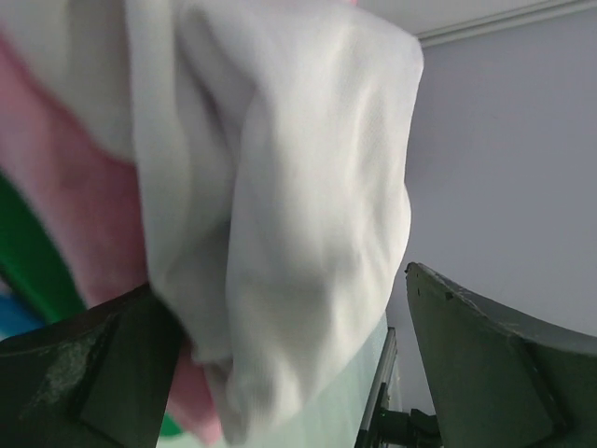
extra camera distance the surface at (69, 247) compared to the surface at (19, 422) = 2.0 inches
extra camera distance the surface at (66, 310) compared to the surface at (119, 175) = 1.1 inches
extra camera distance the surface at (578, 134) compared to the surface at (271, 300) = 26.1 inches
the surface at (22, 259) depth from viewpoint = 4.8 inches
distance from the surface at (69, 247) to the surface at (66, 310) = 1.4 inches
